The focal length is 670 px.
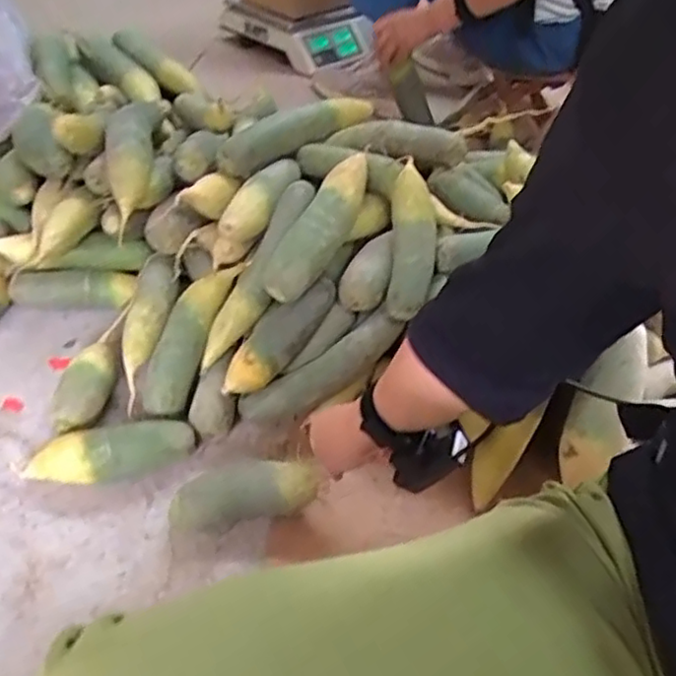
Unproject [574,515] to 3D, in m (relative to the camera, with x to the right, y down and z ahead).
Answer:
(0.136, 0.102, 0.385)

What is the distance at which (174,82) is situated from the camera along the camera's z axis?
1347mm

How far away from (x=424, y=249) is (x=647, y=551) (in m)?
0.531

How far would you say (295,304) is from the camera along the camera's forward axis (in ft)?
2.638

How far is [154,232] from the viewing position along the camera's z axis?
0.887 m

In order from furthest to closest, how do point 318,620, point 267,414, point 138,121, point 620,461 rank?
point 138,121 → point 267,414 → point 620,461 → point 318,620

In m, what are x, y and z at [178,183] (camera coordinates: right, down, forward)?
(-0.223, -0.216, 0.942)

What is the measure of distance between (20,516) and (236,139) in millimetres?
529

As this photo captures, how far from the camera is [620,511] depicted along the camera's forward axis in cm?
38.5

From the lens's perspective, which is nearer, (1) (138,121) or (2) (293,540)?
(2) (293,540)

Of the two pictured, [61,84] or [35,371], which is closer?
[35,371]

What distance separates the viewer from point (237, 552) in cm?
73.1

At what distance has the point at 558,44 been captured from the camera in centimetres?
120.8

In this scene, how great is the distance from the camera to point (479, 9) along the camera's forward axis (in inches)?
43.36

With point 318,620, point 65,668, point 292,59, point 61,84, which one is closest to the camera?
point 65,668

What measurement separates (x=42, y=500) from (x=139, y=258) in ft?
1.241

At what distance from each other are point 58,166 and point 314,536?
59.4 cm

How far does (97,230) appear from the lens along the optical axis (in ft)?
3.002

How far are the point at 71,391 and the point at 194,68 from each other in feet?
3.142

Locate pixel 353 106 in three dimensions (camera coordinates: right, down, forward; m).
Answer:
(0.022, -0.334, 0.971)

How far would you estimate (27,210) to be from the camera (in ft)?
3.111

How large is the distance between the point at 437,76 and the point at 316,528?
52.98 inches

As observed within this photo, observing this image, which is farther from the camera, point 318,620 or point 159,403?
point 159,403
